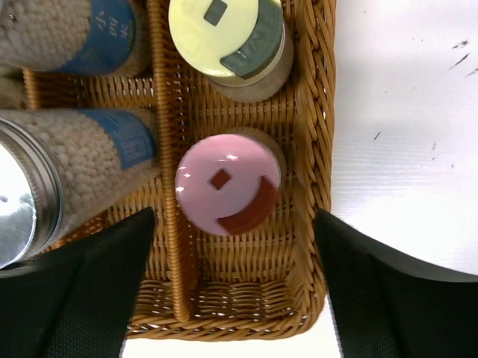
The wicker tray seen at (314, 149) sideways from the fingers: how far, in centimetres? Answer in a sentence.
Centering the tool tip on the wicker tray seen at (314, 149) calls for a sideways translation of 4.8 centimetres to the right.

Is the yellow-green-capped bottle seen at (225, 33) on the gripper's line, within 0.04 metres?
No

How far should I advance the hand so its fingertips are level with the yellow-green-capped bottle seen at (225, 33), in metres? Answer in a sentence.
The forward distance from the fingertips along the approach axis to the yellow-green-capped bottle seen at (225, 33) is 0.040 metres.

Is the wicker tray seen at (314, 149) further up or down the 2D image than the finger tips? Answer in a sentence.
The wicker tray seen at (314, 149) is further up in the 2D image.

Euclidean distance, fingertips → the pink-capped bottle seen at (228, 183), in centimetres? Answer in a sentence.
The distance from the fingertips to the pink-capped bottle seen at (228, 183) is 2.0 centimetres.

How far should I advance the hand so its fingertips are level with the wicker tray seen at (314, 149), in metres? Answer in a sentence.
The wicker tray seen at (314, 149) lies ahead of the gripper tips, along the gripper axis, by 0.051 metres.

